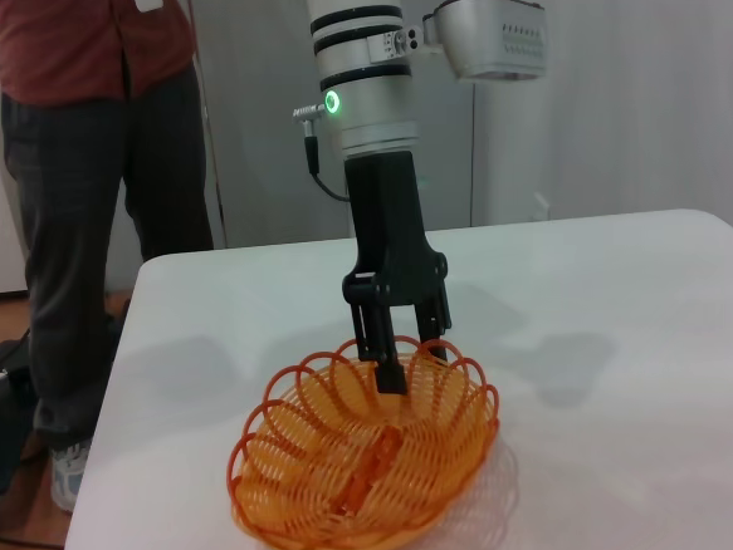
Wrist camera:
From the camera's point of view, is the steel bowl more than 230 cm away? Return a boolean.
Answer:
This image doesn't seem to have a steel bowl in it.
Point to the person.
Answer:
(84, 152)
